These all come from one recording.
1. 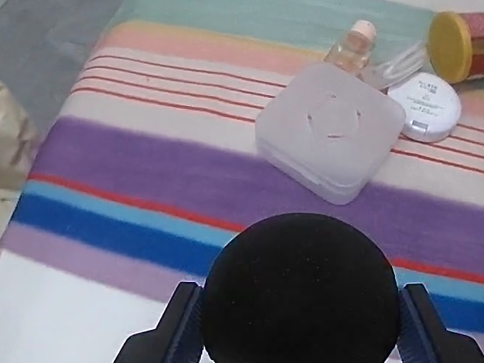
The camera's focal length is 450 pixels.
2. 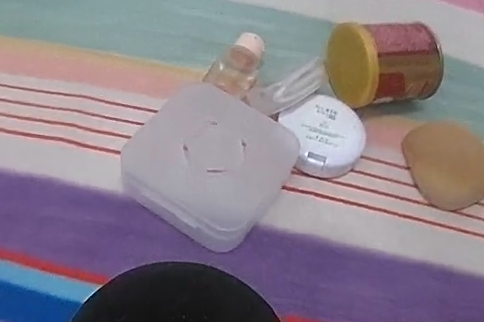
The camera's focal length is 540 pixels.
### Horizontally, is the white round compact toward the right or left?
right

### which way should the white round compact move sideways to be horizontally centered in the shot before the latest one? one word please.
left

